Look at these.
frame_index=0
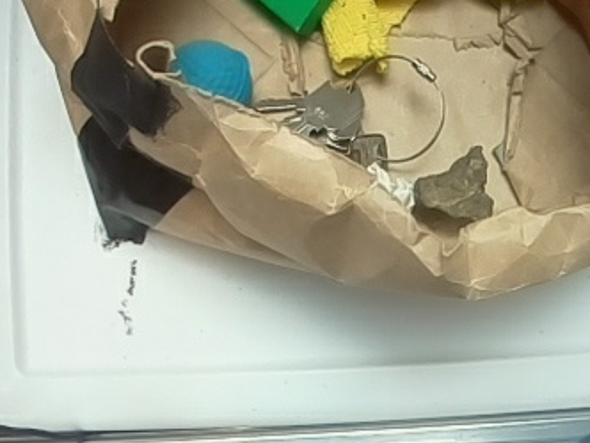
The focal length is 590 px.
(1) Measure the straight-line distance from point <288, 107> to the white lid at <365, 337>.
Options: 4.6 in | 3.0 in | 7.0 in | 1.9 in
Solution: 4.6 in
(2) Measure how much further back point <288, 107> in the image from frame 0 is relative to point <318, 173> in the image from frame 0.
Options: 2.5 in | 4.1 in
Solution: 4.1 in
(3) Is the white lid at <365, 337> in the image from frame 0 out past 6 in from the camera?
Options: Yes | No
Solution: Yes
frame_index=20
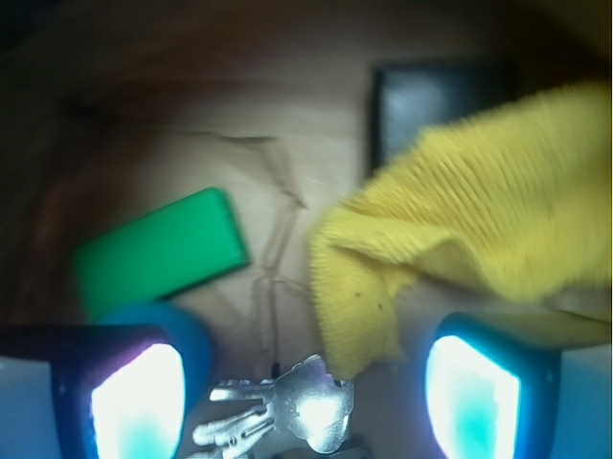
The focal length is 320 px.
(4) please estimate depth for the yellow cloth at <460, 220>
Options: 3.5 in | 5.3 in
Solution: 3.5 in
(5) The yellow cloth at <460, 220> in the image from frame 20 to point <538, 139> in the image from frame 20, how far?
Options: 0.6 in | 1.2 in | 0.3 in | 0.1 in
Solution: 1.2 in
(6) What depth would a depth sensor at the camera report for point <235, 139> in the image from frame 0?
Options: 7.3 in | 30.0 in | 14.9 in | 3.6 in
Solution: 7.3 in
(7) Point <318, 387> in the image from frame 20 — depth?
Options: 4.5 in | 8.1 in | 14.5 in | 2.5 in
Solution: 4.5 in
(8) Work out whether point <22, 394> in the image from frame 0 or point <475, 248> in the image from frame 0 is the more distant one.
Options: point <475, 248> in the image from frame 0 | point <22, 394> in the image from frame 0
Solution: point <22, 394> in the image from frame 0
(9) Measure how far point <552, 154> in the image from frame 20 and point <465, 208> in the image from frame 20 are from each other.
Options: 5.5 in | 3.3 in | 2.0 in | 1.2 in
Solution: 1.2 in
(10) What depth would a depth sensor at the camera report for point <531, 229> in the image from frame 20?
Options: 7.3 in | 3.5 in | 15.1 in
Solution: 3.5 in
